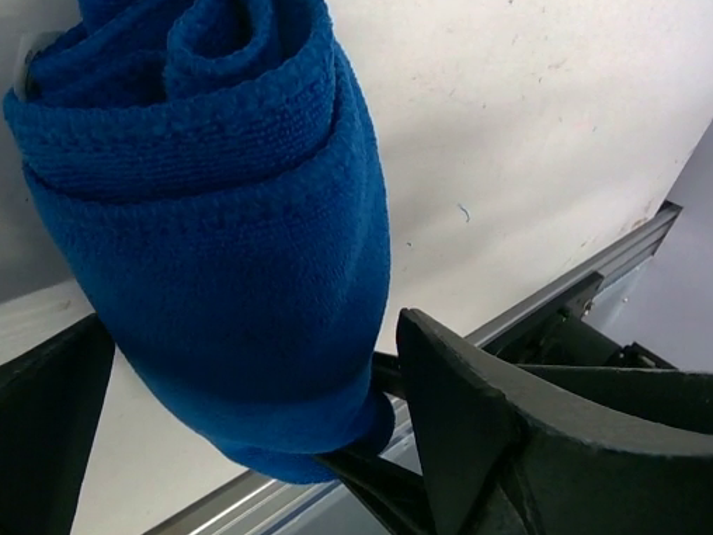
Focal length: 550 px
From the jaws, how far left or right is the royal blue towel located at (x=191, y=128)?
0.3 in to the left
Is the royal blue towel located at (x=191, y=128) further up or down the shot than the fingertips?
Up
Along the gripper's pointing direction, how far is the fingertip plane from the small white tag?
1.2 in
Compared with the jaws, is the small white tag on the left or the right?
Left
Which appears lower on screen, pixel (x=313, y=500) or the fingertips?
Pixel (x=313, y=500)
